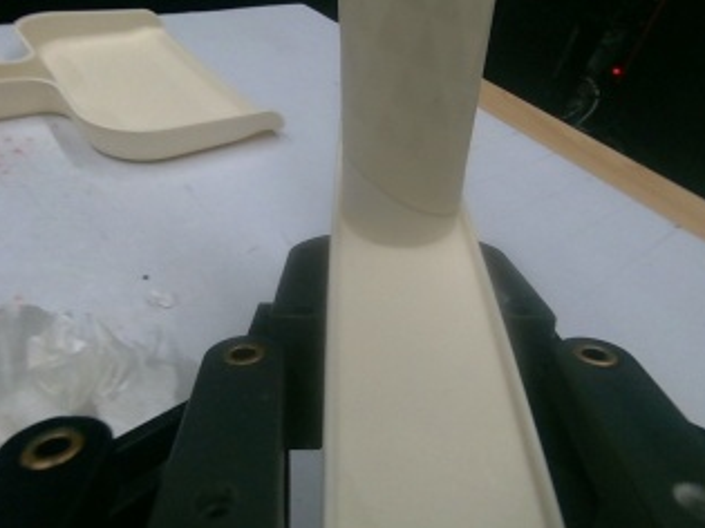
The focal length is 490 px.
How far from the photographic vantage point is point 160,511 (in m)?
0.048

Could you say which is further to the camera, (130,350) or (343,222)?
(130,350)

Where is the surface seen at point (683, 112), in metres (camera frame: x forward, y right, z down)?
(1.484, 1.018, -0.465)

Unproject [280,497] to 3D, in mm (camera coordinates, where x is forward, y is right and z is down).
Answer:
(50, -7, 24)

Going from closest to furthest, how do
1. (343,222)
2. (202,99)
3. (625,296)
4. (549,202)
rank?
(343,222) < (625,296) < (549,202) < (202,99)

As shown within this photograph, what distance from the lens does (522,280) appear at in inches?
3.61

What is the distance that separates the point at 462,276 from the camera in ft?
0.288

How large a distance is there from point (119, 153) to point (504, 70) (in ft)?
4.529

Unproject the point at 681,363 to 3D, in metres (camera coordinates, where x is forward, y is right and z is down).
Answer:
(0.205, 0.140, 0.042)

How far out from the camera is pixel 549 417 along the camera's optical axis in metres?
0.071

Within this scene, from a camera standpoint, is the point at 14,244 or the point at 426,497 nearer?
the point at 426,497

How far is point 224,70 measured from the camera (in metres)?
0.345

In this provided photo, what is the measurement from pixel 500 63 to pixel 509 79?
79 millimetres

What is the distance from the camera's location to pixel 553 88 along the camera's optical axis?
5.155ft

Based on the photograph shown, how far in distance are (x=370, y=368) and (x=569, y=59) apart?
5.655ft

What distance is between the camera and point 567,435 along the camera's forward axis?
0.066m

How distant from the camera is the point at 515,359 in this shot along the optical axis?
79 mm

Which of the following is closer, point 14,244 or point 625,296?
point 14,244

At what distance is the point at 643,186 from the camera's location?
0.352 meters

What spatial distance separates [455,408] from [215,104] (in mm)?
281

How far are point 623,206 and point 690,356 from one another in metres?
0.114

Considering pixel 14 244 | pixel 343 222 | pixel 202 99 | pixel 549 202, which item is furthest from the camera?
pixel 202 99

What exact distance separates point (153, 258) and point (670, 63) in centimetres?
181.1
